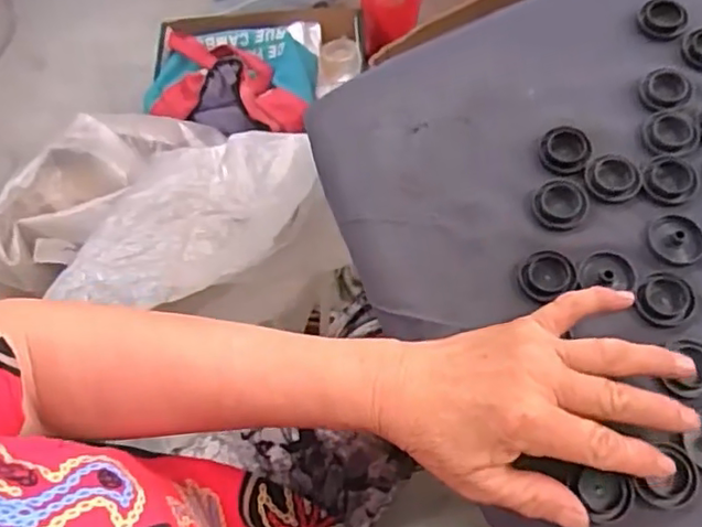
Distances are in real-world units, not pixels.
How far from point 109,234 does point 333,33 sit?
0.61m

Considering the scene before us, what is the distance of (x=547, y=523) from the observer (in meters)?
0.33

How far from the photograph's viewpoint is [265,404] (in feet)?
1.19

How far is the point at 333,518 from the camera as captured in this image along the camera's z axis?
470 mm

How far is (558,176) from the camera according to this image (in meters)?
0.43

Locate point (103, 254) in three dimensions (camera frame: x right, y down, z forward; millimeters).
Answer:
(-206, -7, 564)

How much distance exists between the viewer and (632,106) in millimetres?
451

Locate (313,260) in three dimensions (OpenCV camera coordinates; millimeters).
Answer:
(-36, -1, 646)

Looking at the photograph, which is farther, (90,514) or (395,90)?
(395,90)

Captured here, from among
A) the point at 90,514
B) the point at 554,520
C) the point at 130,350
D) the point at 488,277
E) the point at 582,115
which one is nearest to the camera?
the point at 90,514

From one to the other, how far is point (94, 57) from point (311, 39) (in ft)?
1.30

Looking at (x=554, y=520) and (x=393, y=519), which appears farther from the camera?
(x=393, y=519)

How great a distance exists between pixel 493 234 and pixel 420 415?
135mm

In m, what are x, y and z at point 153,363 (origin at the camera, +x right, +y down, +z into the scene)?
(-0.105, 0.054, 0.358)

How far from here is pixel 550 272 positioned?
40.3 cm

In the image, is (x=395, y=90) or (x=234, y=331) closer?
(x=234, y=331)

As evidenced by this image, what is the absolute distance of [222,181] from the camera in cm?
61.3

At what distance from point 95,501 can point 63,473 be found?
20 millimetres

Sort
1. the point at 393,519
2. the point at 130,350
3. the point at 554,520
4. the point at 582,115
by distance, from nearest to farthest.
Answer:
the point at 554,520 → the point at 130,350 → the point at 582,115 → the point at 393,519

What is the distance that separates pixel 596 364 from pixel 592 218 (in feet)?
0.37

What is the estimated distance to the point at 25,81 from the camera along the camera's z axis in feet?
3.81

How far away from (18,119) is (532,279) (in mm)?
1013

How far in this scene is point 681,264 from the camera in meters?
0.40
